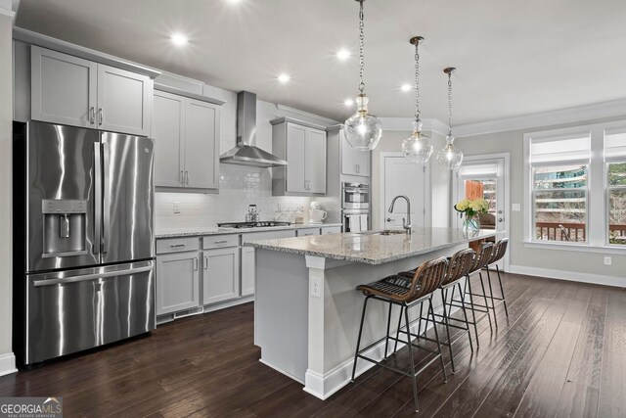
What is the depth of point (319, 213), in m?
5.430
